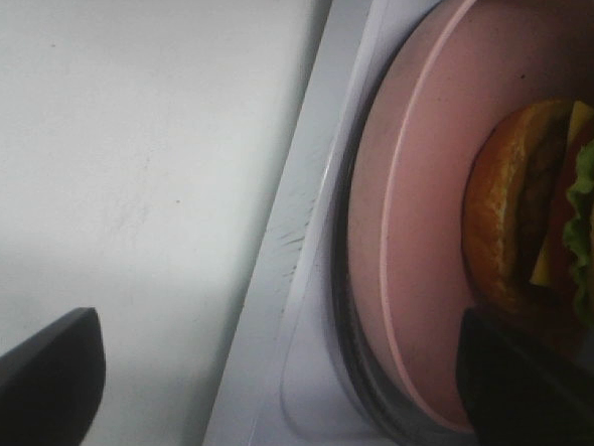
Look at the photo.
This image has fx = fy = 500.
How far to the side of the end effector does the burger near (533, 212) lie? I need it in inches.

right by 4.4 inches

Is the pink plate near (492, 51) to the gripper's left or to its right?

right

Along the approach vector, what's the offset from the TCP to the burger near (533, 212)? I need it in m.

0.104 metres

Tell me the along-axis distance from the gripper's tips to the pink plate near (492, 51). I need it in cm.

15.1 centimetres

